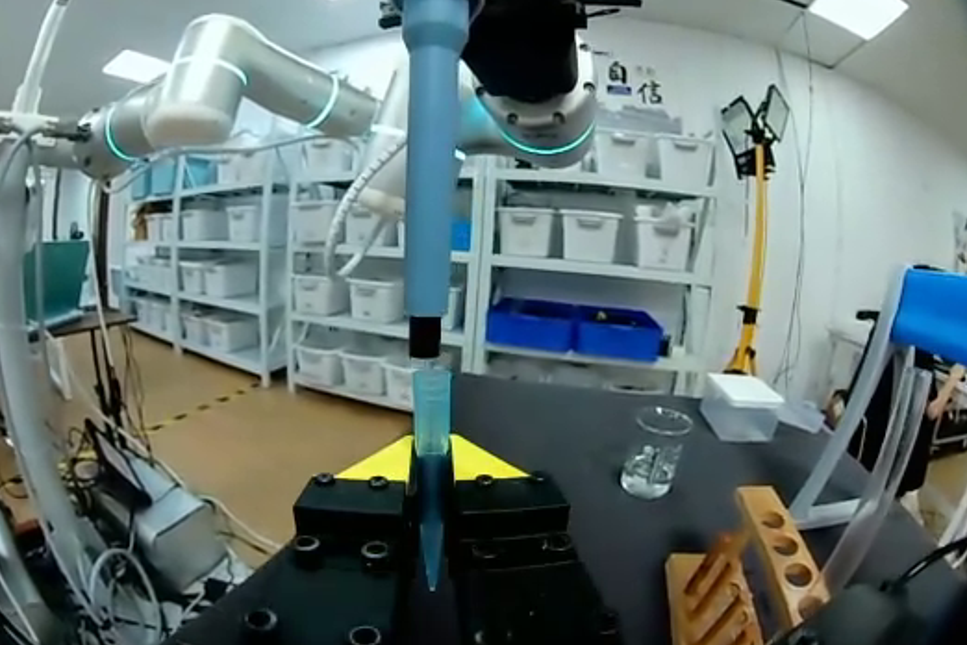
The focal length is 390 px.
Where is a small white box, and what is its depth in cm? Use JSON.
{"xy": [527, 227], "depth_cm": 182.8}
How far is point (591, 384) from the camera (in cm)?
204.1
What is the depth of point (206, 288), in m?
2.66
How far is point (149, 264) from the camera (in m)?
3.04
